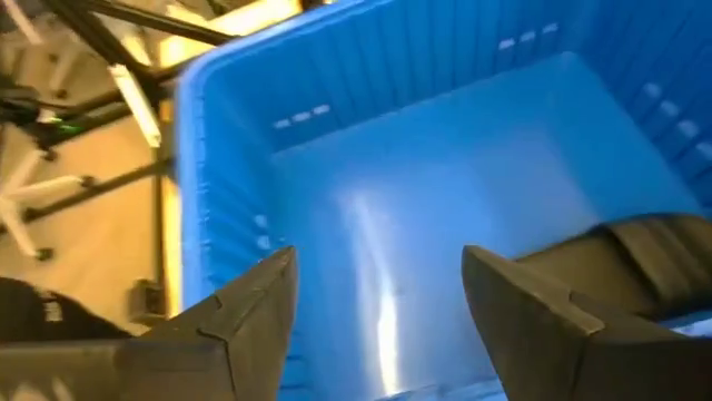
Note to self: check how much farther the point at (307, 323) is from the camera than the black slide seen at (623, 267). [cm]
Approx. 8.5 cm.
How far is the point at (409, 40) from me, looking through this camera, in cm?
Approx. 46.8 cm.
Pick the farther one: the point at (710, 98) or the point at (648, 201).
The point at (648, 201).
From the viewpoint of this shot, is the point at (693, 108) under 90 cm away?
Yes.
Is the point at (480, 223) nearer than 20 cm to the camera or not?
No.
